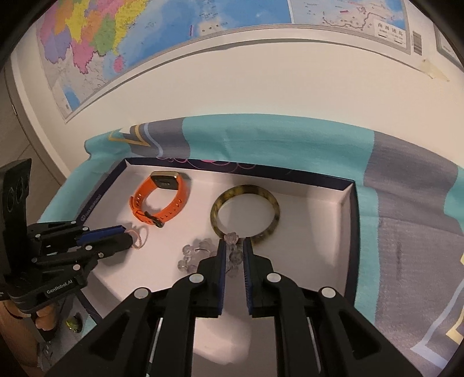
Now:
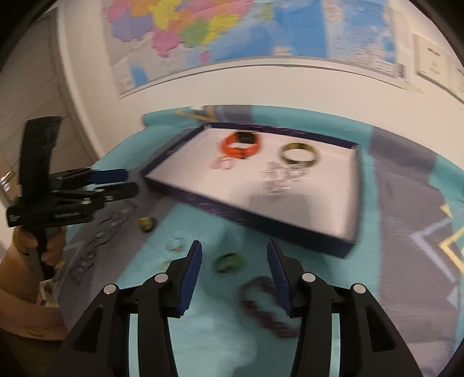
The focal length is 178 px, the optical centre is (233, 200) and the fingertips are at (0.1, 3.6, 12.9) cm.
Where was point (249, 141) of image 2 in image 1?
[173, 188]
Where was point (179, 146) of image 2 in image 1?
[94, 204]
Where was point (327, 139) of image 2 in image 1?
[294, 175]
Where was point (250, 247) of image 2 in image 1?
out of view
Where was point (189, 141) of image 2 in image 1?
[105, 193]
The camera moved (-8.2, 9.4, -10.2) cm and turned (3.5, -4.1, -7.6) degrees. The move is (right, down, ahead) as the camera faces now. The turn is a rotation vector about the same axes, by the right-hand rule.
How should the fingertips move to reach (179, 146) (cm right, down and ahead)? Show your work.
Match in image 1: (94, 204)
Lens distortion: too large to triangulate
Depth by eye: about 30.8 cm
Right of the camera: about -10.0 cm
Down from the camera: about -10.1 cm
From the fingertips = (right, down, depth) - fingertips = (-10.0, -10.1, 30.8) - (0.1, 3.6, 12.9) = (-10.1, -13.7, 17.9) cm
Would the fingertips close on that exact spot? no
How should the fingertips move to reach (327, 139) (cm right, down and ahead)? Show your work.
Match in image 1: (294, 175)
Lens distortion: too large to triangulate
Depth by eye: about 24.5 cm
Right of the camera: about 15.1 cm
Down from the camera: about -9.8 cm
From the fingertips = (right, down, depth) - fingertips = (15.1, -9.8, 24.5) - (0.1, 3.6, 12.9) = (15.0, -13.4, 11.6) cm
Would the fingertips close on that exact spot? no
